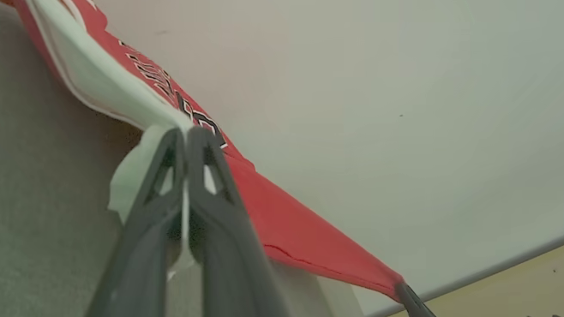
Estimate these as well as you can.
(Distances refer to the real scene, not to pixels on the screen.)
distance from the spot at <302, 26> to the spot at <295, 67> is roughly 6.0 cm
With the spot at <236, 4> set to zero depth, the spot at <462, 8> sits at 10.1 cm.
Measured from the camera, the farther of the spot at <302, 26> and the spot at <345, 109> is the spot at <345, 109>.
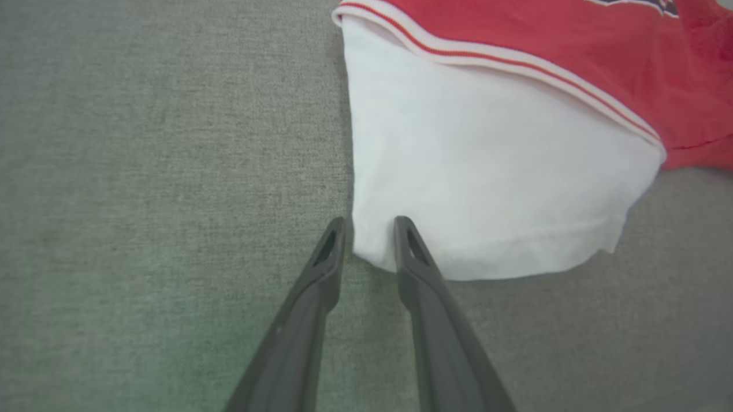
distance from the spot at <211, 324> to the white sleeve at <487, 171> is roughly 12.3 cm
With the spot at <196, 273> set to zero depth, the spot at <420, 116> sits at 3.1 cm.
Measured from the camera, the farther of the spot at <240, 208> and the spot at <579, 47> is the spot at <579, 47>.
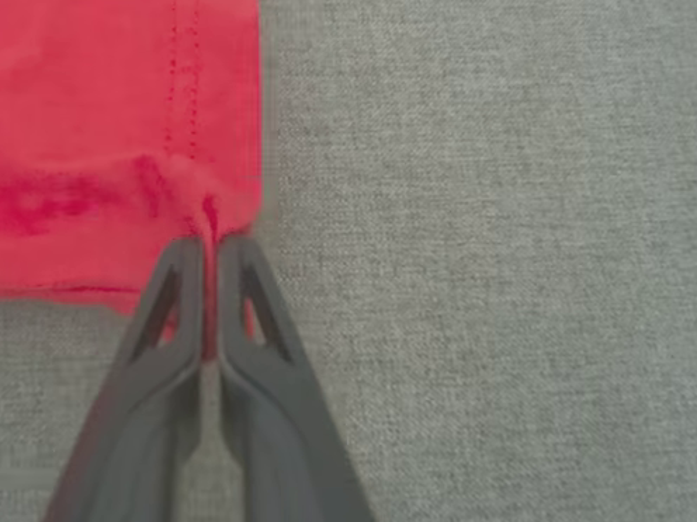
distance from the spot at <191, 263> to the spot at <30, 55> is roughly 9.4 cm
With the spot at <191, 263> set to zero depth, the spot at <576, 365> sits at 5.9 cm.
Measured from the camera, the farther of the spot at <173, 383> and the spot at <502, 42> is the spot at <502, 42>.
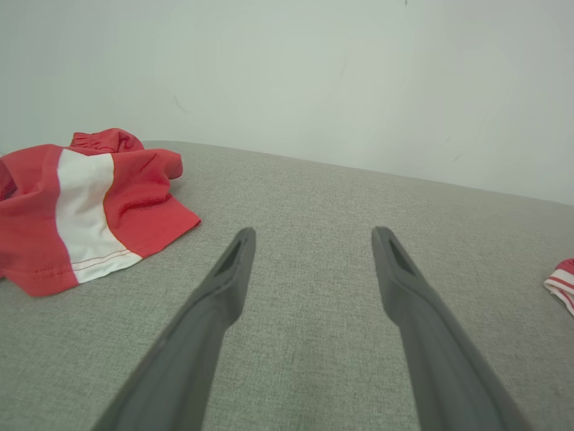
distance from the crumpled garment at <65, 210> to the spot at <466, 153> is roughly 65.8 cm
Measured from the camera, the farther of the crumpled garment at <65, 210> and the spot at <189, 18> is the spot at <189, 18>.
